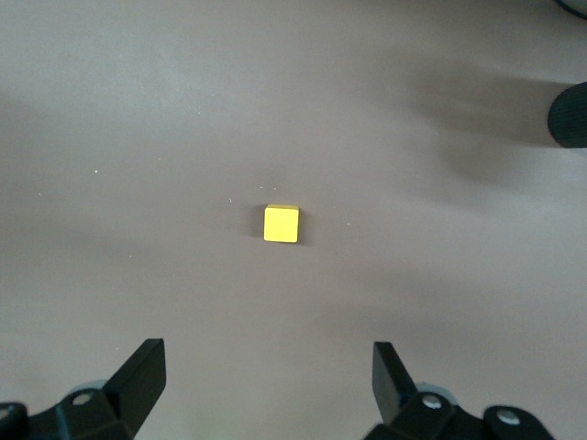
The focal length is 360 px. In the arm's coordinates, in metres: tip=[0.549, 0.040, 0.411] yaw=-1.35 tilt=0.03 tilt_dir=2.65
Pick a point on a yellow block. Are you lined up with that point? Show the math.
Yellow block: at (282, 217)
Going straight down, the gripper lands at: (290, 227)
Error right in the picture ≈ -0.013 m
Error up in the picture ≈ 0.015 m
Picture right, in the arm's axes = (cos(yaw), sin(yaw)) = (cos(-1.35), sin(-1.35)) = (0.219, -0.976)
Picture up, in the arm's axes = (-sin(yaw), cos(yaw)) = (0.976, 0.219)
Move = error right × picture right + error up × picture up = -0.013 × (0.219, -0.976) + 0.015 × (0.976, 0.219) = (0.012, 0.016) m
New position = tip + move = (0.549, 0.040) + (0.012, 0.016) = (0.561, 0.056) m
Distance to move = √(0.012² + 0.016²) = 0.02000 m
Lined up (within 0.02 m)? 0.02000 ≥ 0.02, so no
